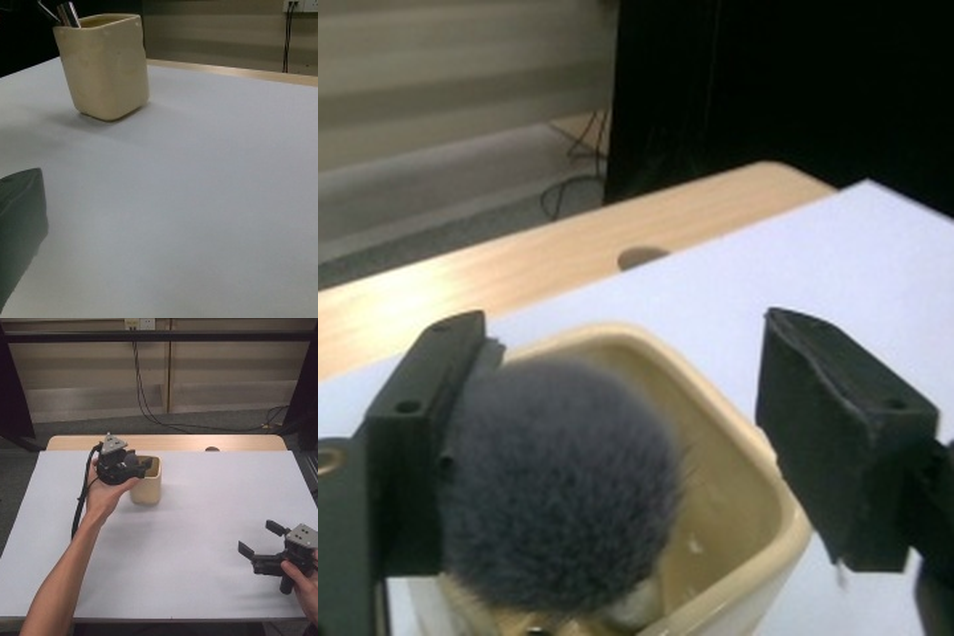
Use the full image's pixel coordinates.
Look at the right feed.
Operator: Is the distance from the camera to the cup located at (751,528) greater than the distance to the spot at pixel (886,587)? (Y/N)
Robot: N.
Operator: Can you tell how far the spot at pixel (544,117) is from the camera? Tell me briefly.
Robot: It's roughly 1621 millimetres from the lens.
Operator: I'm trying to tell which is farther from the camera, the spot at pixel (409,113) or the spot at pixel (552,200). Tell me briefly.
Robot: Farther: the spot at pixel (552,200)
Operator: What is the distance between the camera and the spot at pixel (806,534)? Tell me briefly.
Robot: About 127 millimetres from the camera.
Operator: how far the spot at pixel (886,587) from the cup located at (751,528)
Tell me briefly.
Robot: The distance is about 126 millimetres.
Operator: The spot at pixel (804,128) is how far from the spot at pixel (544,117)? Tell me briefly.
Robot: About 778 millimetres, straight-line.
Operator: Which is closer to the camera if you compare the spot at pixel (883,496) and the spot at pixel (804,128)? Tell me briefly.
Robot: That's the spot at pixel (883,496).
